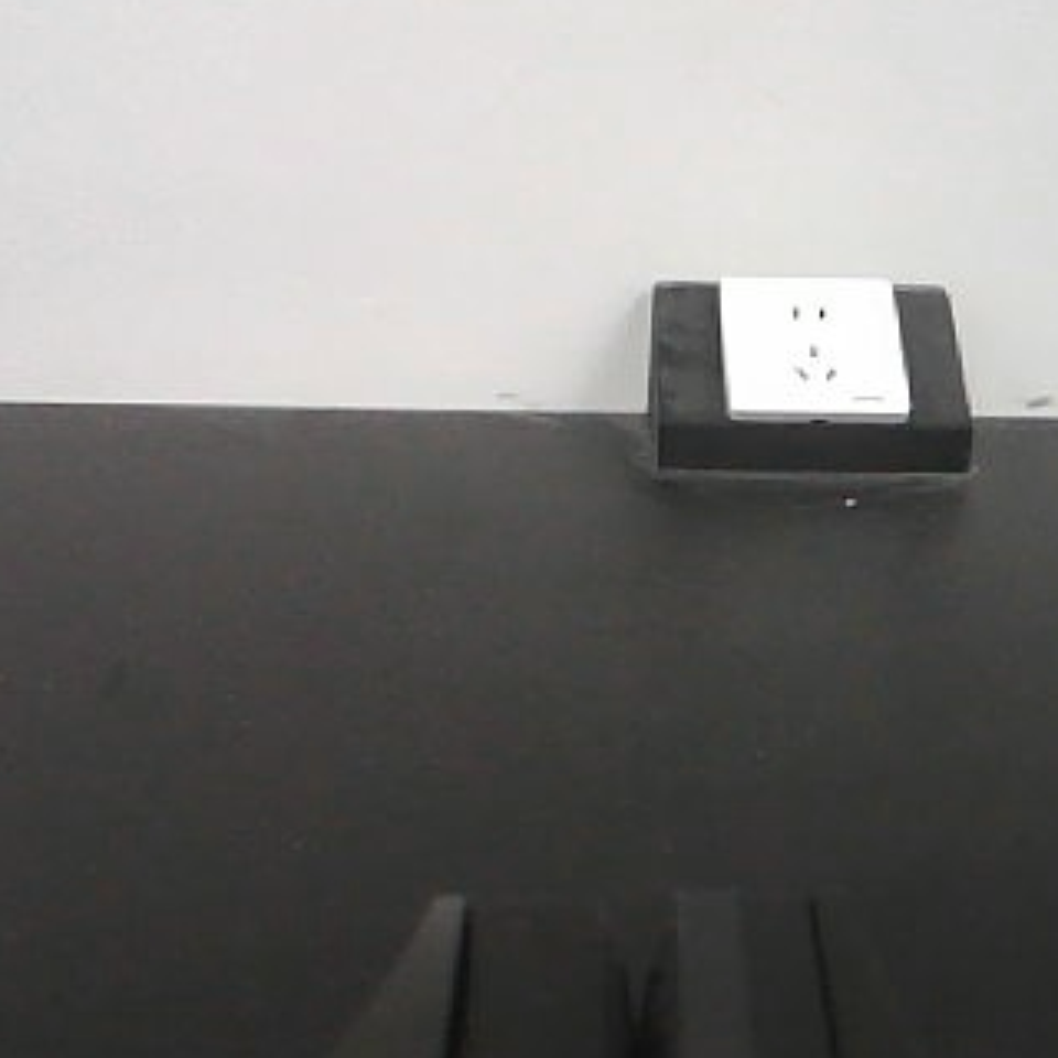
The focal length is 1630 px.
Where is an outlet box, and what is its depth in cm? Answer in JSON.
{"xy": [814, 352], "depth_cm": 76.2}
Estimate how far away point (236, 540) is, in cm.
65.5
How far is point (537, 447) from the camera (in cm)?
77.2
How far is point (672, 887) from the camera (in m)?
0.441
